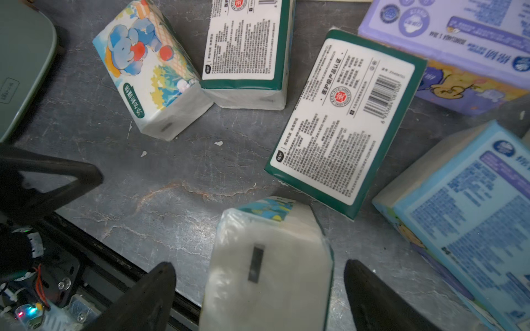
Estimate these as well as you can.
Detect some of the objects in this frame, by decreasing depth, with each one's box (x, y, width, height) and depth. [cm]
cartoon elephant tissue pack: [93, 0, 120, 141]; 20.5 cm
cartoon elephant tissue pack: [202, 0, 93, 110]; 18.6 cm
cartoon elephant tissue pack: [265, 30, 162, 189]; 16.0 cm

